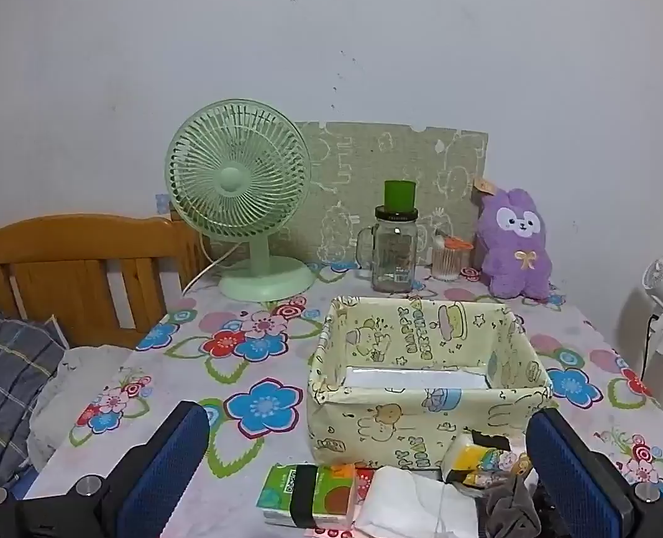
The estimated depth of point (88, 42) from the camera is 640 mm.
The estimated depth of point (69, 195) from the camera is 777 mm.
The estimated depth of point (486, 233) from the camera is 666 mm.
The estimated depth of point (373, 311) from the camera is 409 mm.
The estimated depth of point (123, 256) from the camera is 795 mm.
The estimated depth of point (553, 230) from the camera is 728 mm.
